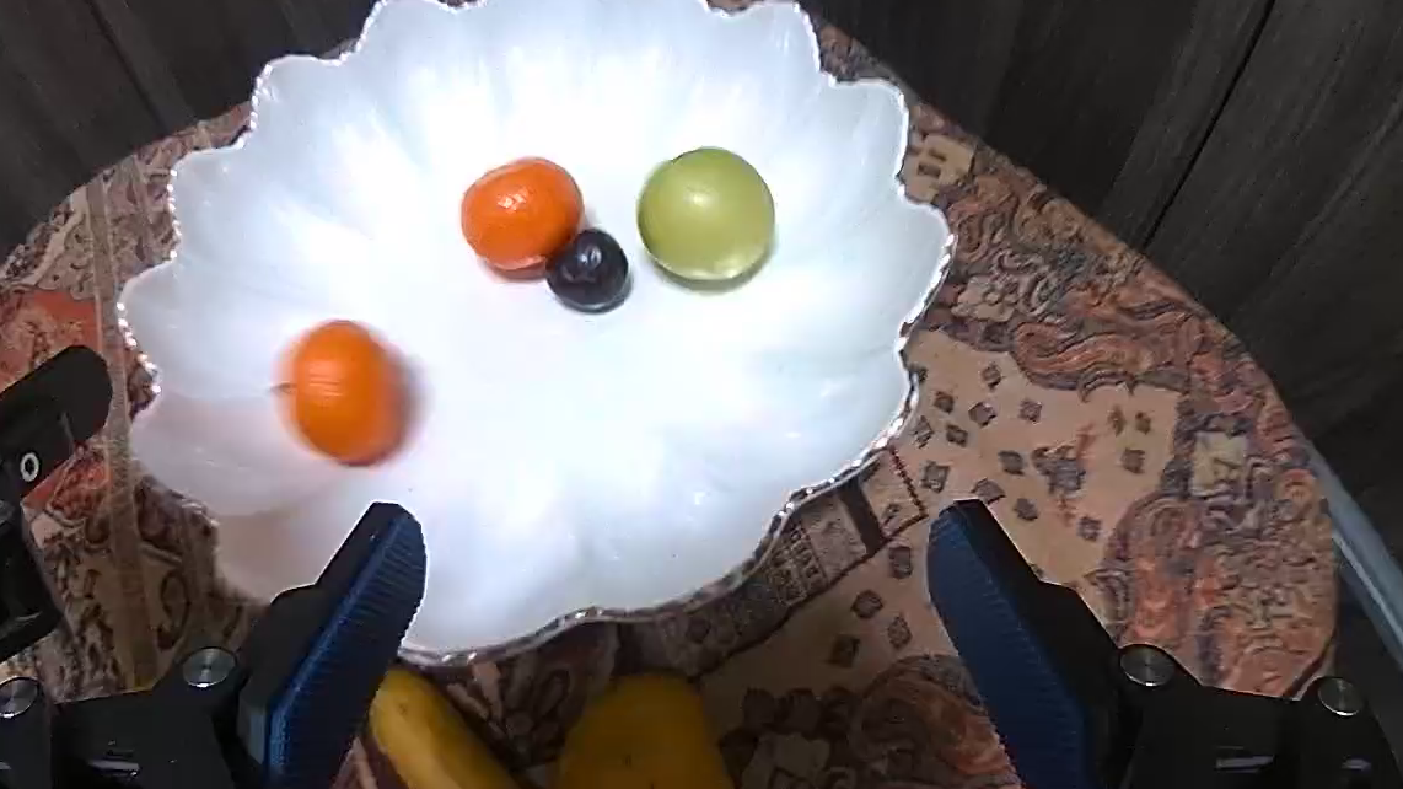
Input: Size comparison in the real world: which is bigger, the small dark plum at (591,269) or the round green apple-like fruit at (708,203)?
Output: The round green apple-like fruit.
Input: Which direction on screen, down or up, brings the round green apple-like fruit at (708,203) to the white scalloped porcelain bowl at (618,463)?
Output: Down.
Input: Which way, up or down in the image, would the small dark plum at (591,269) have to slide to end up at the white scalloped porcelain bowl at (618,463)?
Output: Down.
